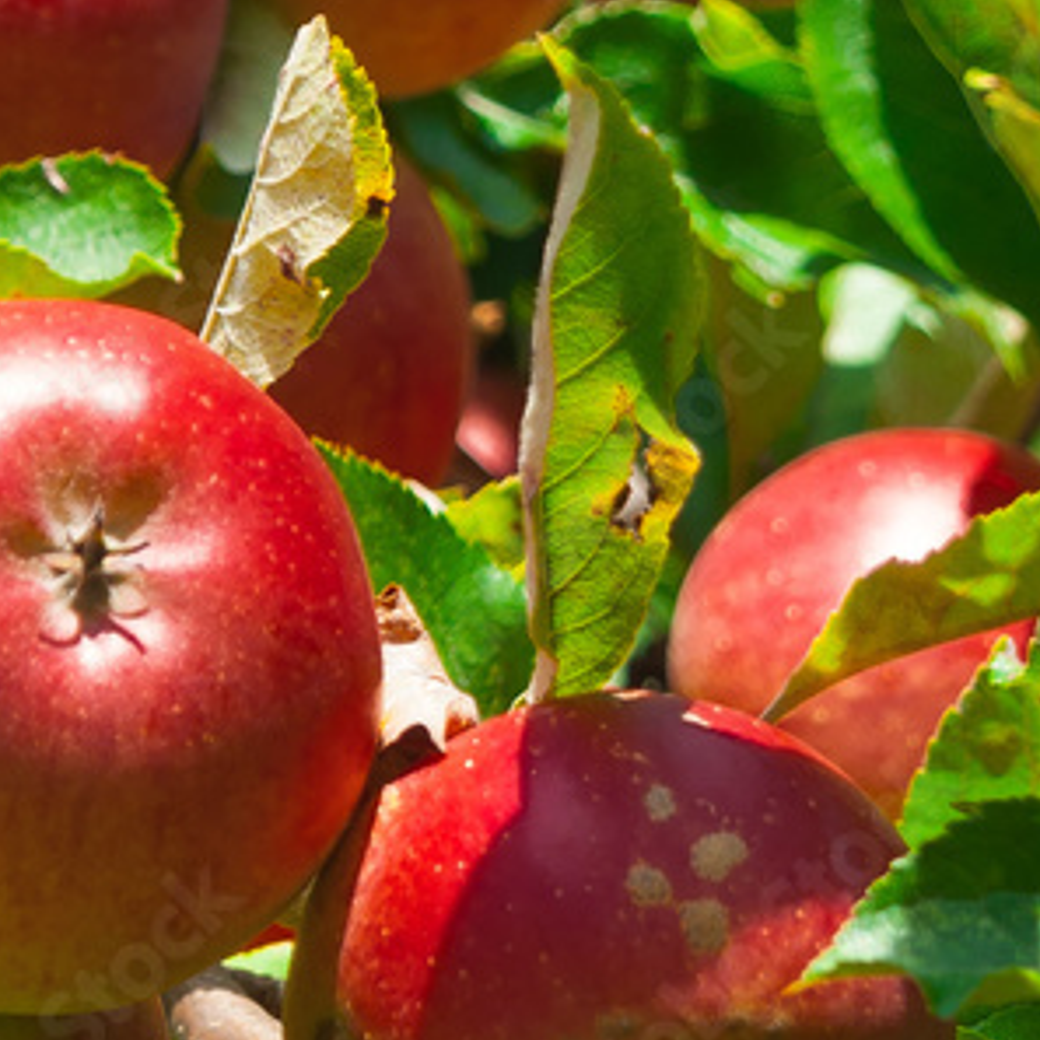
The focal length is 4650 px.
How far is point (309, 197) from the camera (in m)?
0.55
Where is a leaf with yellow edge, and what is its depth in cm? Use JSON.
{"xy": [607, 386], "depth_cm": 52.3}
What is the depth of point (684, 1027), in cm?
48.6
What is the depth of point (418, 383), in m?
0.66
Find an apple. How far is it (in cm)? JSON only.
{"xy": [22, 656], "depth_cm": 48.6}
